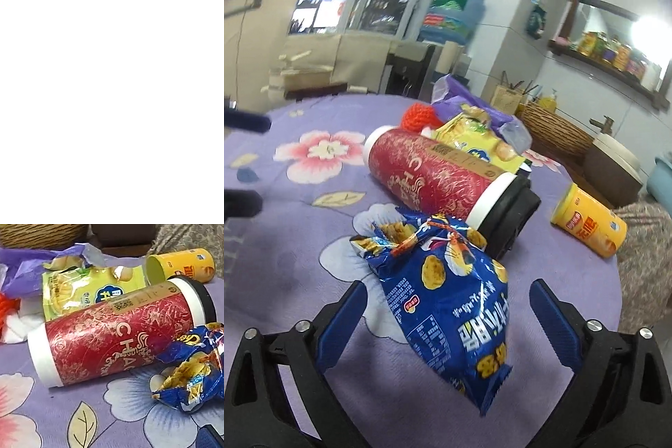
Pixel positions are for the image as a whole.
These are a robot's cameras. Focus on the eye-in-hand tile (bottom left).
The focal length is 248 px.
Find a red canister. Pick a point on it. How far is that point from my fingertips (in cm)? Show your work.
Where the fingertips would meet: at (96, 423), depth ≈ 13.1 cm
Red canister: at (120, 334), depth ≈ 21.3 cm
Ahead = object depth - fingertip depth = 21.3 - 13.1 = 8.2 cm
Right of the fingertips ≈ 2.0 cm
Down from the fingertips ≈ -5.6 cm
Distance = √(ahead² + right² + down²) = √(8.2² + 2.0² + (-5.6)²) = 10.1 cm
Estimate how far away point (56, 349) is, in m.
0.212
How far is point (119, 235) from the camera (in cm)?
74.8
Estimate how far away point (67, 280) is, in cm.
28.6
